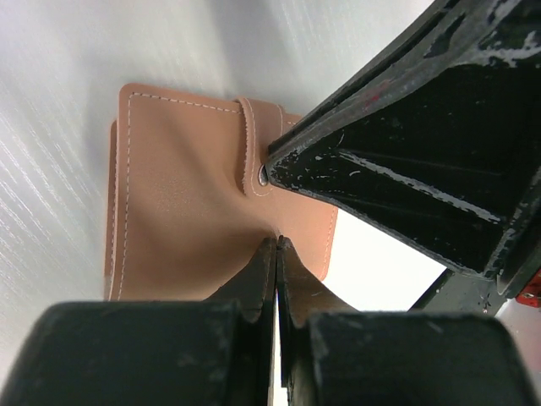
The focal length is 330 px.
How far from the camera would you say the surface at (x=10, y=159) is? about 10 cm
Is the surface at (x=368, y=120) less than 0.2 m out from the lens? yes
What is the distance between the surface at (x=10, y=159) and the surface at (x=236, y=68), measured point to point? about 9 cm
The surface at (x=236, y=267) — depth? about 14 cm
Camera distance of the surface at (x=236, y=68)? about 14 cm
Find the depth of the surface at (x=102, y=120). about 11 cm
